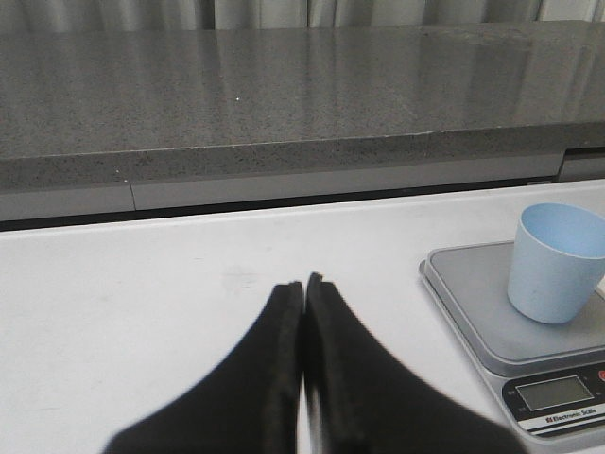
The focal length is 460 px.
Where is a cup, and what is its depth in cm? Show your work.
Pixel: (558, 267)
Opposite edges: (549, 322), (567, 205)
Size in the image = √((567 - 549)² + (322 - 205)²) = 118 px
True size ≈ 9.8 cm
Distance from the camera = focal length · true size / size in the image = 460 · 9.8 / 118 = 38.2 cm
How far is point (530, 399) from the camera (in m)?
0.352
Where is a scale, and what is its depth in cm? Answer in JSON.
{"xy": [543, 371], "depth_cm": 36.9}
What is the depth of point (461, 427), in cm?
6.0
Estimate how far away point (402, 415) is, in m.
0.063
